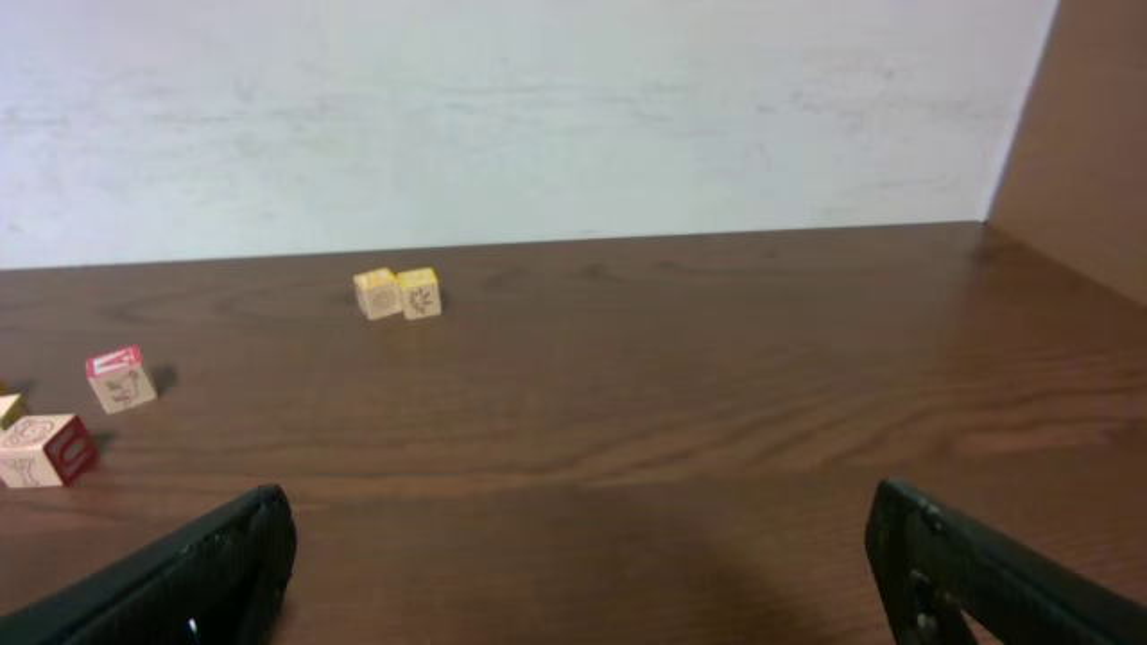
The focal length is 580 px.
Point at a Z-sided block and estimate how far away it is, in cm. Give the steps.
Location: (49, 450)
Opposite edges: (49, 416), (49, 486)
Size in pixels = 486 − 416 = 70 px
Real size ≈ 3.9 cm
Depth = focal length × real size / size in pixels = 580 × 3.9 / 70 = 32.3 cm
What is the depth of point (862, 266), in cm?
55.0
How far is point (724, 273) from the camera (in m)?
0.540
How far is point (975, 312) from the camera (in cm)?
47.3
